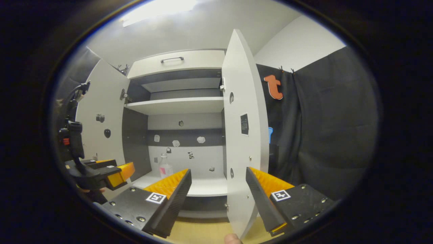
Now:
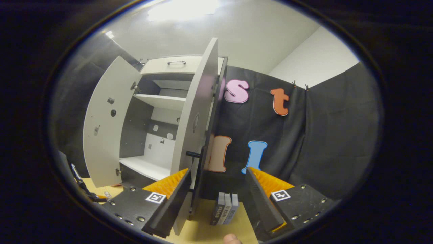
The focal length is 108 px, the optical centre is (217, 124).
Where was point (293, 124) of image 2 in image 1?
[289, 106]
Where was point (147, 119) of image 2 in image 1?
[144, 131]
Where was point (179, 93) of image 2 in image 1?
[174, 94]
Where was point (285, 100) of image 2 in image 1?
[278, 85]
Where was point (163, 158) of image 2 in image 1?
[175, 168]
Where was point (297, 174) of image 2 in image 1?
[304, 151]
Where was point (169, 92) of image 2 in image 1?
[162, 95]
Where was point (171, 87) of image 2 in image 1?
[163, 89]
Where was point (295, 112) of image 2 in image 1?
[289, 95]
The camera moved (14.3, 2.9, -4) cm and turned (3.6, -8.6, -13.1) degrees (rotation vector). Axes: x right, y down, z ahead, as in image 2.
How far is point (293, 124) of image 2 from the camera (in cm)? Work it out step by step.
In image 1: (289, 106)
Lens distortion: too large to triangulate
Estimated depth ≈ 71.0 cm
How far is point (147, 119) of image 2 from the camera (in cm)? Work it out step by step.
In image 1: (144, 131)
Lens distortion: too large to triangulate
Estimated depth ≈ 68.3 cm
